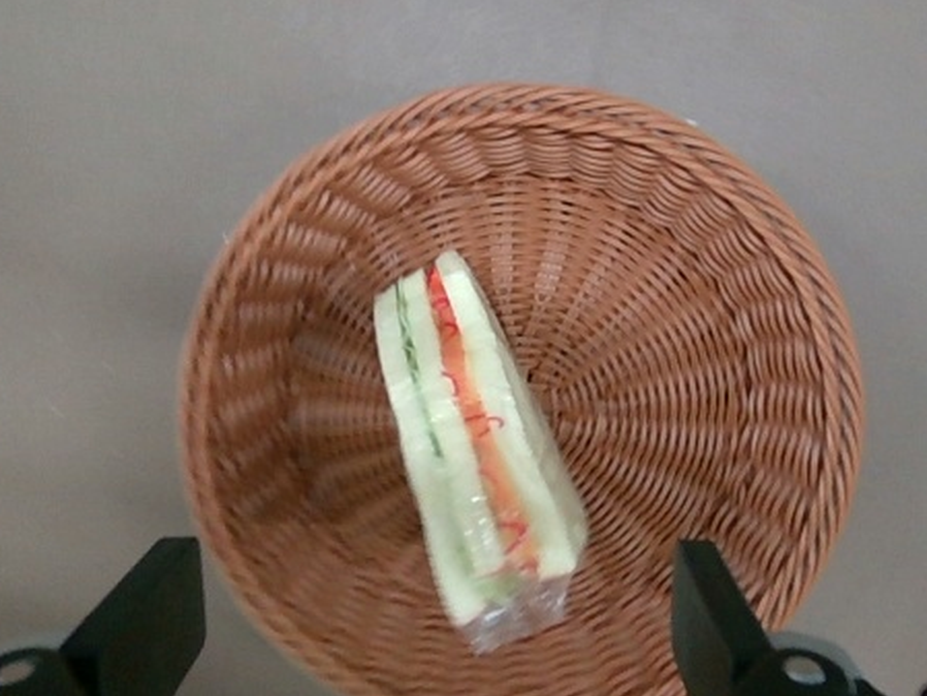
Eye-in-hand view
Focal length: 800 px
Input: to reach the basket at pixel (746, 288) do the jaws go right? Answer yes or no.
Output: yes
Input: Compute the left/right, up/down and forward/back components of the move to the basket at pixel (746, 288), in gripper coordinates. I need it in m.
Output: right 0.121 m, up 0.023 m and forward 0.199 m
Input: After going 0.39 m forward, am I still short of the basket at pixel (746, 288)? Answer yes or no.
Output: no
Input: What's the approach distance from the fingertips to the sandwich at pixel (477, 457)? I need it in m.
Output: 0.128 m
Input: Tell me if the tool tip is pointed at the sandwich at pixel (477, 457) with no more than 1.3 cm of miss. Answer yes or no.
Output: no
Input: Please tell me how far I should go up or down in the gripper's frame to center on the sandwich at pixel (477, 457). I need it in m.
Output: down 0.028 m
